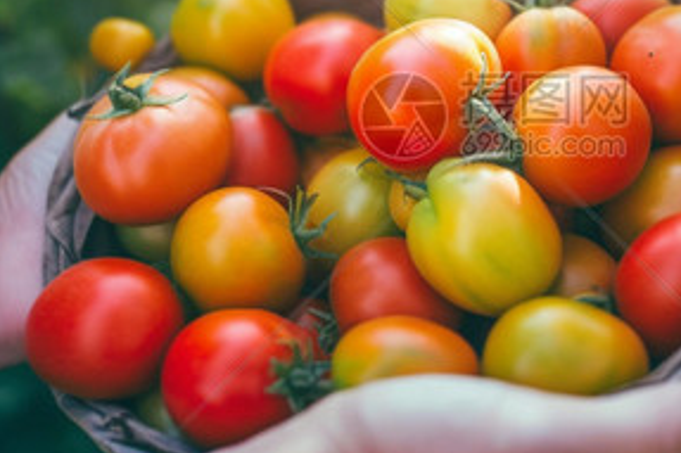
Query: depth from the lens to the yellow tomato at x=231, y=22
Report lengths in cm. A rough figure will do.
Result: 40cm or so.
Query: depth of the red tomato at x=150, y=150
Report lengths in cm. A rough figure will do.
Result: 34cm or so.
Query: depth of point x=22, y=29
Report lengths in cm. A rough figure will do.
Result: 49cm or so.
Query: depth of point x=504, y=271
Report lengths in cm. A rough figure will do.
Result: 32cm or so.
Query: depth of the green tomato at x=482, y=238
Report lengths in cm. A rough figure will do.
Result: 31cm or so.
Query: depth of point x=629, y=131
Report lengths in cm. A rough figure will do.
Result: 33cm or so.
